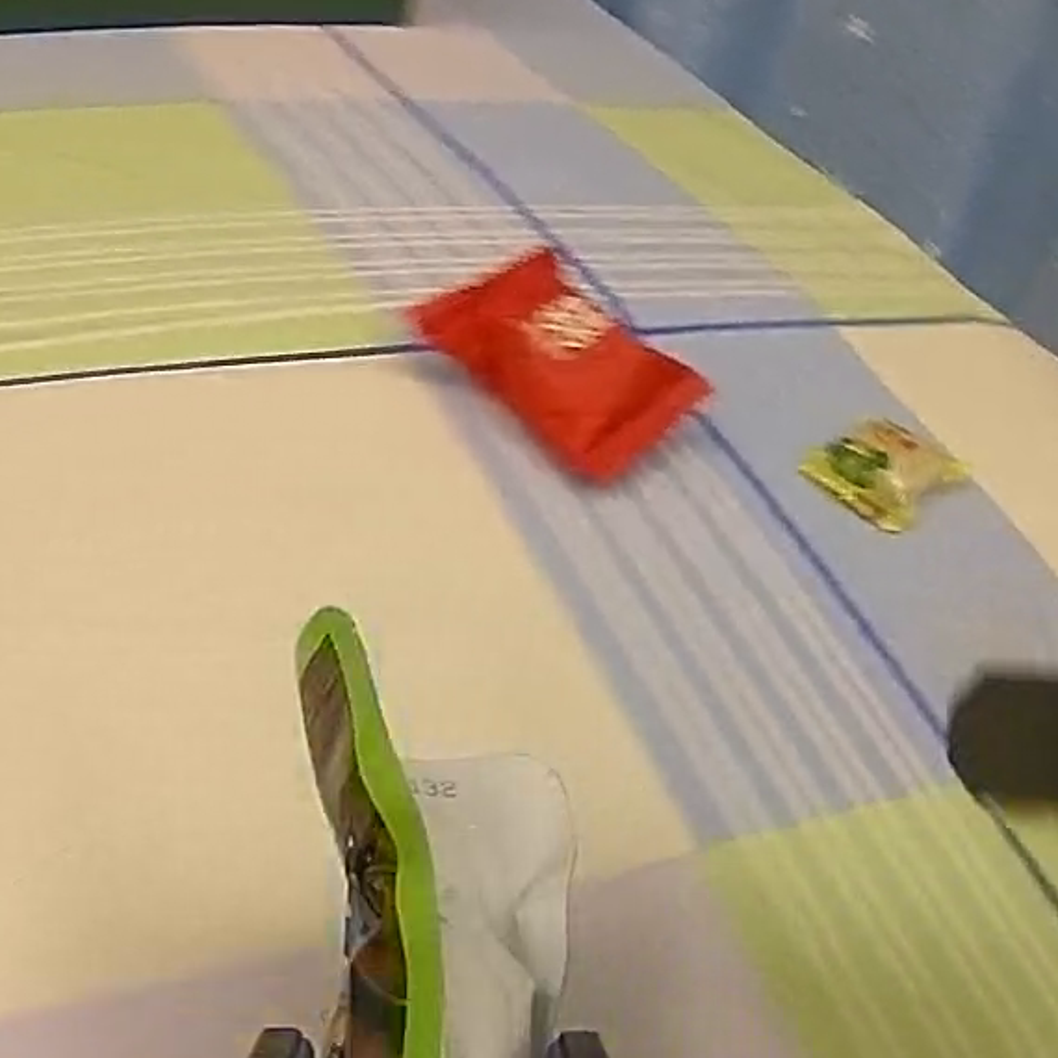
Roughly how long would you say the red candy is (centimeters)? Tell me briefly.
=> Taking its longest dimension, the red candy measures about 6.2 centimeters.
